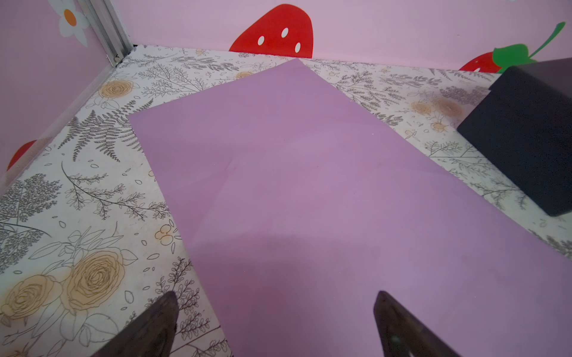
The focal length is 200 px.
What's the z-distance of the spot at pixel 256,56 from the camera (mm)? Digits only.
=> 345
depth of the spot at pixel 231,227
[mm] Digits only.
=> 175
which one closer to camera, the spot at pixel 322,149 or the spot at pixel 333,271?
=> spot at pixel 333,271
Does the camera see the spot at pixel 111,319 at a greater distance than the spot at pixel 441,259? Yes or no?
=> no
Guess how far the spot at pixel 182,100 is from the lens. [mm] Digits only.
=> 266
